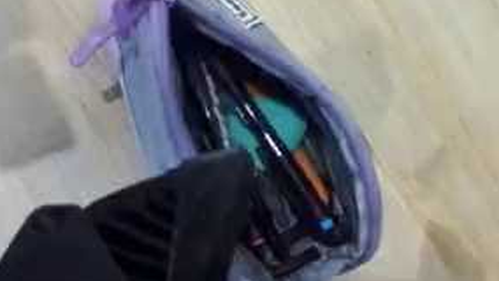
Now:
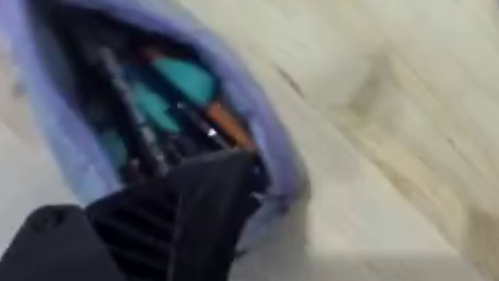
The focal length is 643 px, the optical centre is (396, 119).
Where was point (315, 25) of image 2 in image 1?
[397, 91]
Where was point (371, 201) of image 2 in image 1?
[419, 271]
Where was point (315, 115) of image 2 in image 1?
[381, 177]
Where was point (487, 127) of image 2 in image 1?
out of view
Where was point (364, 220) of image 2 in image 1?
out of view
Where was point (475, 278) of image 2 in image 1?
out of view
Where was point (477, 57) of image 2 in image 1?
out of view
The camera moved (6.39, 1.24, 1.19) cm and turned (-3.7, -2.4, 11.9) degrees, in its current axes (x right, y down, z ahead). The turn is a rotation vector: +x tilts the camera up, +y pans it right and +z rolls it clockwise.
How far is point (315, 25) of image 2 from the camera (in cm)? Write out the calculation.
In image 1: (397, 91)
Lens distortion: small
Without the rotation = (397, 91) rotated by (3.7, 2.4, -11.9) degrees = (414, 47)
Parallax in x = 414 - 315 = 99 px
Pixels from centre = 414 - 396 = 18 px
Depth = (focal length * move right - pixels from centre * move ahead) / parallax = (643 * 6.39 - 18 * 1.19) / 99 = (4108.77 - 21.42) / 99 = 4087.35 / 99 = 41.3 cm
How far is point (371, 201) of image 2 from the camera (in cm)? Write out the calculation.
In image 1: (419, 271)
Lens distortion: small
Without the rotation = (419, 271) rotated by (3.7, 2.4, -11.9) degrees = (472, 218)
Parallax in x = 472 - 371 = 101 px
Pixels from centre = 472 - 396 = 76 px
Depth = (focal length * move right - pixels from centre * move ahead) / parallax = (643 * 6.39 - 76 * 1.19) / 101 = (4108.77 - 90.44) / 101 = 4018.33 / 101 = 39.8 cm
